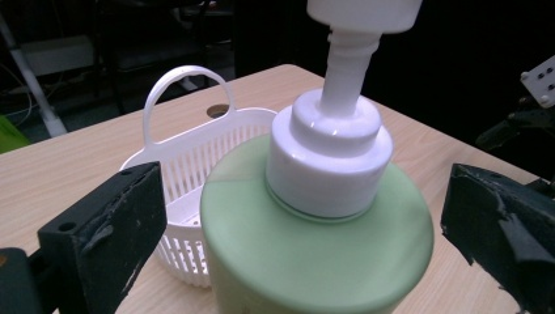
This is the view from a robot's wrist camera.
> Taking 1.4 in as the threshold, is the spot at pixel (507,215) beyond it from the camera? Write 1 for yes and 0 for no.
1
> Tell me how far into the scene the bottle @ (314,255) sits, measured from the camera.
3.1 in.
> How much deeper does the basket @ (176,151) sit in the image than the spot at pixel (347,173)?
7.4 in.
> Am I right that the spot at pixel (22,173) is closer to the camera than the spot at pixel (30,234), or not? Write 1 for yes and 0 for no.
0
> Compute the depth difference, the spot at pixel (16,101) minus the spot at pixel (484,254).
58.6 in.
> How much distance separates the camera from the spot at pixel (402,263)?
3.1 in.
